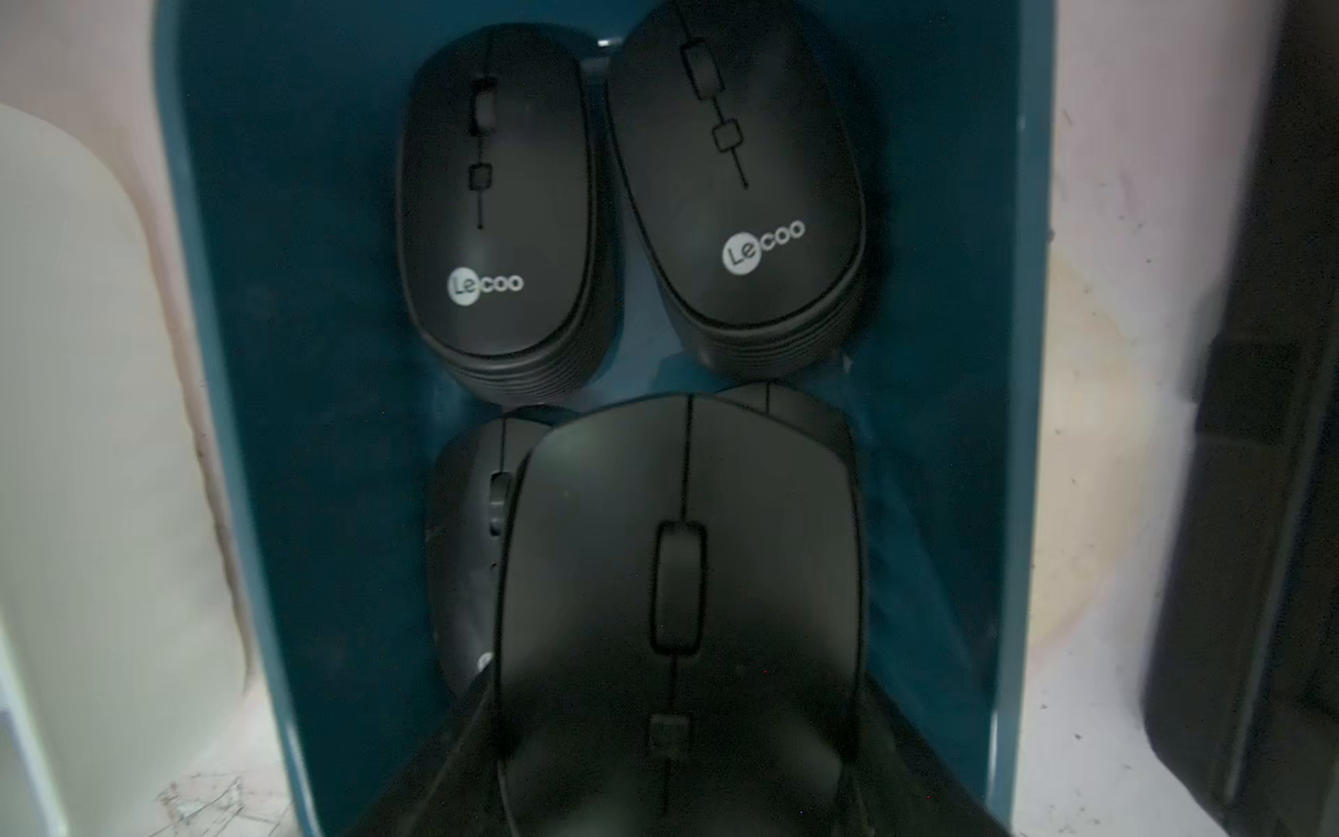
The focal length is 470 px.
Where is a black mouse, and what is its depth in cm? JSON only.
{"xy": [504, 242], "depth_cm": 12.2}
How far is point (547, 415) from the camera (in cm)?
15.1
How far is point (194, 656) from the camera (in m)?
0.17
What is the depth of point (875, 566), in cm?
14.3
